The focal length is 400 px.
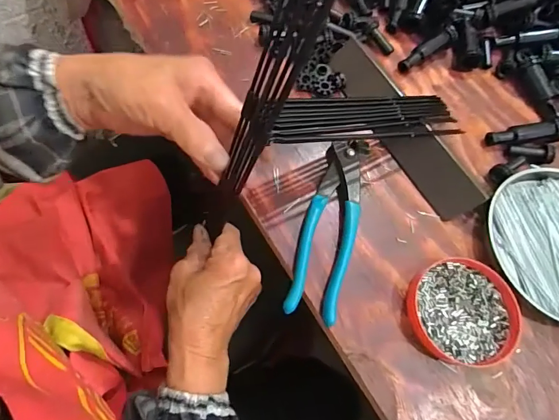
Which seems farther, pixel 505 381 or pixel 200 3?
pixel 200 3

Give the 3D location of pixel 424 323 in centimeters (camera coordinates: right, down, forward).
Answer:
(11.1, 8.8, 32.7)

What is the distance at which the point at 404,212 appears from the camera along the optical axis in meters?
0.365

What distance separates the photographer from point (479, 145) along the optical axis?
0.403m

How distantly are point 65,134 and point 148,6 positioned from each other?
19.9cm

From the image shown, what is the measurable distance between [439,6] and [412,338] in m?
0.325

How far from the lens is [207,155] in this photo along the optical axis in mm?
271

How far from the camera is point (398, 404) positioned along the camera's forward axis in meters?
0.308

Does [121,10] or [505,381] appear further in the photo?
[121,10]

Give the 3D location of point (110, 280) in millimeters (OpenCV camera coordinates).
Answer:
(-219, 91, 487)

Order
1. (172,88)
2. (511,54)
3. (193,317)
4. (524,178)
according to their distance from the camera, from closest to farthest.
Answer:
(172,88) → (193,317) → (524,178) → (511,54)

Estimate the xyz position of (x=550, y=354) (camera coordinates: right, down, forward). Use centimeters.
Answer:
(21.1, 11.4, 34.4)

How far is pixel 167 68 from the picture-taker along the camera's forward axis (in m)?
0.269

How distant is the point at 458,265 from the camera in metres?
0.345

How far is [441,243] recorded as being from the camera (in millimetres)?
358

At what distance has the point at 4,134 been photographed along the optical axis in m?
0.250

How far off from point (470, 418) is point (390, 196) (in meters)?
0.179

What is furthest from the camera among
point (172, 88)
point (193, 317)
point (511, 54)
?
point (511, 54)

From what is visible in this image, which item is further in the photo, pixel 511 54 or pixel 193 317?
pixel 511 54

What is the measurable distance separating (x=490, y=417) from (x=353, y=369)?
4.17 inches

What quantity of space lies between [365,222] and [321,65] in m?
0.161

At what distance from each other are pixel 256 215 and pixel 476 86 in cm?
27.0

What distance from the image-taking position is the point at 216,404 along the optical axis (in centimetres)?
29.7
